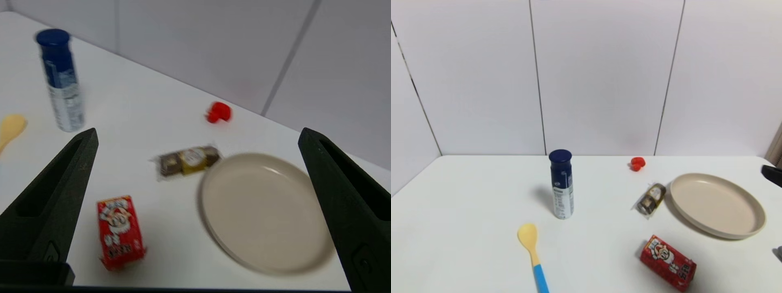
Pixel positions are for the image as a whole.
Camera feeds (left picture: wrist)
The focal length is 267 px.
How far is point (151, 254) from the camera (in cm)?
36.5
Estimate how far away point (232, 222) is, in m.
0.41
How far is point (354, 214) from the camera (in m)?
0.09
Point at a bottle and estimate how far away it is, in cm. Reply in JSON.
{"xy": [60, 80], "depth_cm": 40.8}
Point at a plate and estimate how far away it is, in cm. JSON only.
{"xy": [265, 211], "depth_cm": 43.1}
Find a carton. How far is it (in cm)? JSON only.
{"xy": [119, 231], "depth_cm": 35.0}
